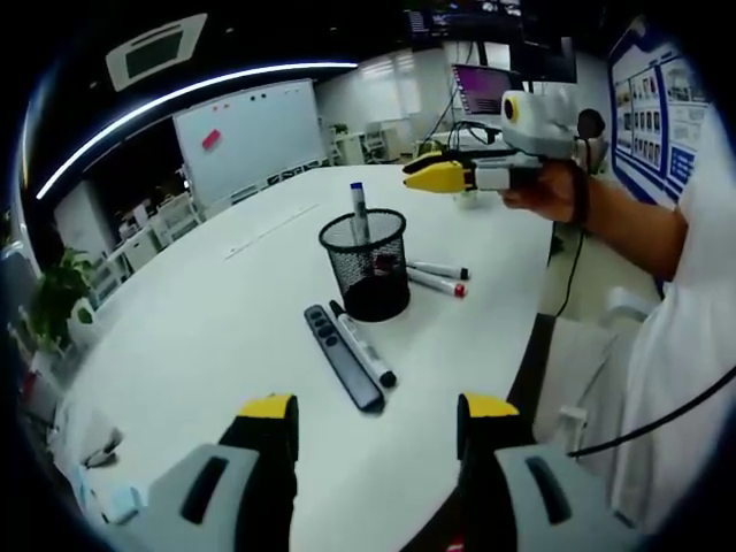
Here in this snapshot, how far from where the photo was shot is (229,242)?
576mm

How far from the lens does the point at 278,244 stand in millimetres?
487

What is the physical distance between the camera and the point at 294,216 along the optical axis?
1.976ft

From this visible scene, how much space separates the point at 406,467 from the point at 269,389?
15.4cm

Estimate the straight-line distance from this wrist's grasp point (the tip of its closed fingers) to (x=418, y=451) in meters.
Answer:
0.091

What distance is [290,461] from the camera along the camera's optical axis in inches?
2.78

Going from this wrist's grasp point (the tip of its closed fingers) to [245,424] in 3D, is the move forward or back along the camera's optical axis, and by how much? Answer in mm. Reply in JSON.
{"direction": "back", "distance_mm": 50}

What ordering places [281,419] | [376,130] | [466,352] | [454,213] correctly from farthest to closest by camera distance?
[376,130] → [454,213] → [466,352] → [281,419]

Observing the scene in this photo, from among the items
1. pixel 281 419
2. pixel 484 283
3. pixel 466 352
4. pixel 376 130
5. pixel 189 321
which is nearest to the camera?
pixel 281 419

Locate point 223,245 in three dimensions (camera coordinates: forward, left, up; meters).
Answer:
(0.566, 0.422, 0.096)

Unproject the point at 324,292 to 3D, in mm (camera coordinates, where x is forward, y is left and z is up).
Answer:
(325, 71, -17)

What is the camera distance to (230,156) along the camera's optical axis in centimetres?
102.2

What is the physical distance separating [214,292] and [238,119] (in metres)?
1.173

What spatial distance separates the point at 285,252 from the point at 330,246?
0.880ft

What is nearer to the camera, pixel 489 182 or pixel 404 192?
pixel 489 182

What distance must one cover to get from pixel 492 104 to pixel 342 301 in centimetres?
90.2

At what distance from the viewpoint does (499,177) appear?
0.187 metres

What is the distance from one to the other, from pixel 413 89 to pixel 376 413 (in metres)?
5.174

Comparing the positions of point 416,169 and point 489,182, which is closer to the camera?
point 489,182

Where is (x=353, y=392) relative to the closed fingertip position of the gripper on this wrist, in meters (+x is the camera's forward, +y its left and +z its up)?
(0.065, 0.017, -0.045)

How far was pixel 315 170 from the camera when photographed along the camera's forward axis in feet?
3.887

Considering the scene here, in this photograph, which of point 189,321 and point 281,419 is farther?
point 189,321

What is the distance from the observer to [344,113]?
15.382ft

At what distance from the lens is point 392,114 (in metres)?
4.130

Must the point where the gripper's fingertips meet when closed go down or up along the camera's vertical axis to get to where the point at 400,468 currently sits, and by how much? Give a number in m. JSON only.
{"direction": "down", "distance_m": 0.091}

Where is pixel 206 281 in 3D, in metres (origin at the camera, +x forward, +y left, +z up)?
(0.429, 0.368, -0.002)

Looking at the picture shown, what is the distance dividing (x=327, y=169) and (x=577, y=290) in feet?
5.454
